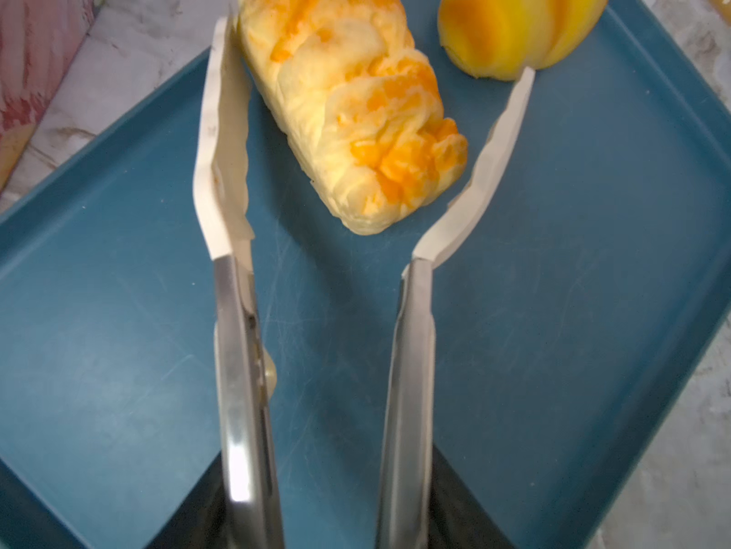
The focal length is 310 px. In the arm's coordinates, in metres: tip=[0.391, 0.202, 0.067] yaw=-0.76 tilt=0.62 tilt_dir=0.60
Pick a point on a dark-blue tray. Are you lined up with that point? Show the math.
Dark-blue tray: at (57, 401)
Going straight down, the gripper lands at: (311, 409)
Gap right in the picture ≈ -0.102 m
Gap up in the picture ≈ 0.007 m
Picture right, in the arm's axes = (cos(yaw), sin(yaw)) = (cos(-0.76), sin(-0.76)) = (0.725, -0.689)
Picture up, in the arm's axes = (-sin(yaw), cos(yaw)) = (0.689, 0.725)
Move = gap right * picture right + gap up * picture up = -0.102 * (0.725, -0.689) + 0.007 * (0.689, 0.725) = (-0.069, 0.075) m
Goal = tip + move = (0.391, 0.202) + (-0.069, 0.075) = (0.322, 0.277) m
Length of the move = sqrt((-0.069)^2 + 0.075^2) = 0.102 m
Lined up (within 0.02 m)? 0.102 >= 0.02, so no
